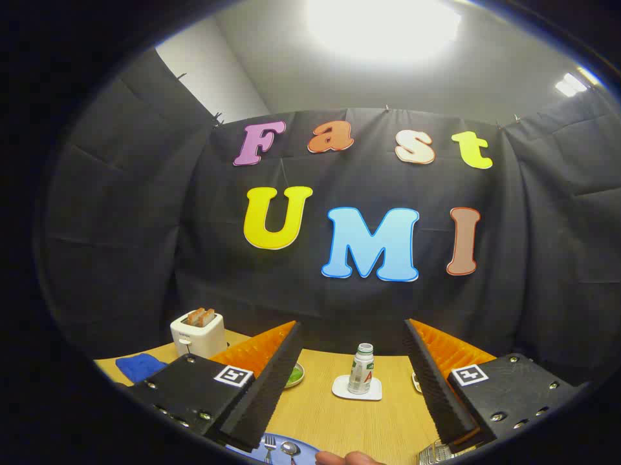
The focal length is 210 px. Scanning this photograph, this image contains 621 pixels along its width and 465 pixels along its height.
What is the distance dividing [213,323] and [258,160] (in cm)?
61.7

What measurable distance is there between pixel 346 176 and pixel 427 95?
1.287 metres

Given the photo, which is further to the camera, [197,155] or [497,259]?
[197,155]

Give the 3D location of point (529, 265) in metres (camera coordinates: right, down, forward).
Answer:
(0.745, 0.136, 0.405)

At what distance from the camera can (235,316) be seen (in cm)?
66.2

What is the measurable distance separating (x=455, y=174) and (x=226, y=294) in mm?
913

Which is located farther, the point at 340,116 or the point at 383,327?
the point at 340,116

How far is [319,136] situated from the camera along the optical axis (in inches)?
26.07

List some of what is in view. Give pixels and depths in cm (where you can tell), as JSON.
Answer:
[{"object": "blue cloth", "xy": [138, 367]}, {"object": "green dish", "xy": [294, 374]}, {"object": "wire cutlery holder", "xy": [435, 454]}, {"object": "white coaster", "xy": [341, 389], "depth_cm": 35.0}, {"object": "blue plate", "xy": [305, 445]}, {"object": "fork", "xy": [270, 444]}]

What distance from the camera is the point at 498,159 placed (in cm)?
48.4

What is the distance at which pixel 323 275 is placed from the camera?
598 mm

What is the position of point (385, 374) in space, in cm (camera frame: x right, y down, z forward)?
(17.5, 45.3, 41.2)

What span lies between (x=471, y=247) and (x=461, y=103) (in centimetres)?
144.1

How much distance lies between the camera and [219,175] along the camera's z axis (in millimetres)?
746

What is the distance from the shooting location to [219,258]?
0.697 m

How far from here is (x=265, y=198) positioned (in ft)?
2.224

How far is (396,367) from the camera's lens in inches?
17.56
